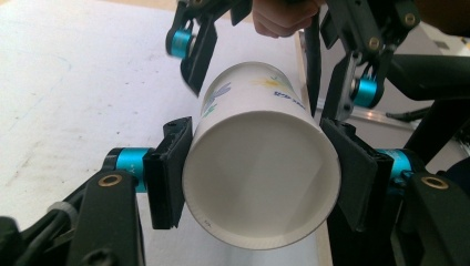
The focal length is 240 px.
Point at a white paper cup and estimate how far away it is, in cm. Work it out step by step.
Location: (262, 171)
Endpoints: (188, 205), (314, 121)
Apparent span = √((314 - 188)² + (205 - 121)²) = 151 px
True span ≈ 5.1 cm
Distance = focal length · true span / apparent span = 240 · 5.1 / 151 = 8.1 cm
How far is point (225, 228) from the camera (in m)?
0.085
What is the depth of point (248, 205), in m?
0.083
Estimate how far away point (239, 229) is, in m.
0.085
